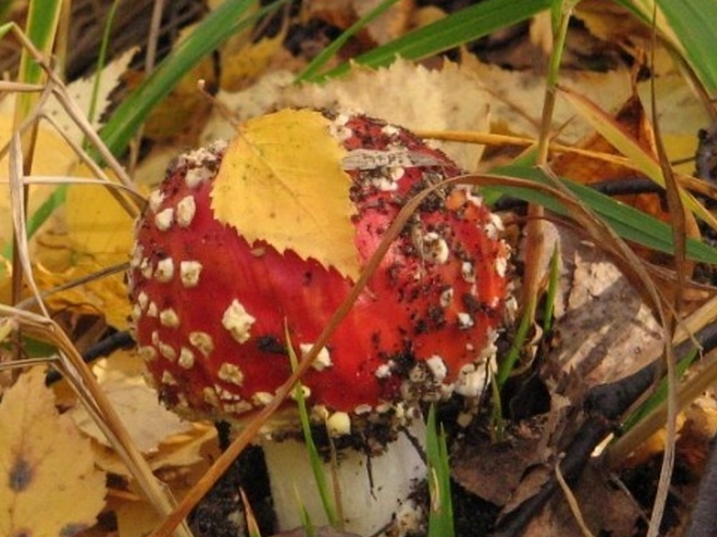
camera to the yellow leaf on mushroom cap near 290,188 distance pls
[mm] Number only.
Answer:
362
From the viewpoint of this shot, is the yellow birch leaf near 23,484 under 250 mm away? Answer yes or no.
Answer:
no
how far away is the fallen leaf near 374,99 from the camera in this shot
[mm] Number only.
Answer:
464
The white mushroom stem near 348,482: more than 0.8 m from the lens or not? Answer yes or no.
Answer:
no
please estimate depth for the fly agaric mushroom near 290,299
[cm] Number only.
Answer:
37.0
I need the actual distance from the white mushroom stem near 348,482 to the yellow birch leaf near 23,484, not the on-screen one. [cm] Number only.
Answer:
6.3
